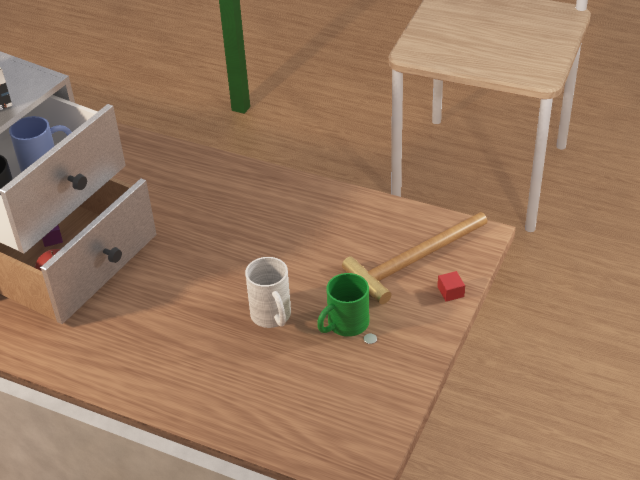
Guess how far the block at pixel (451,286) is from the lens. 1.83 metres
Is the mug at pixel (268,298) less than 3.5 metres away from where the picture was taken? yes
depth from camera for the hammer at pixel (410,256) 1.90 metres
What distance separates the point at (15,25) from the camera? 3.75 metres
Looking at this photo, what's the depth of the point at (131,360)? 1.77 metres
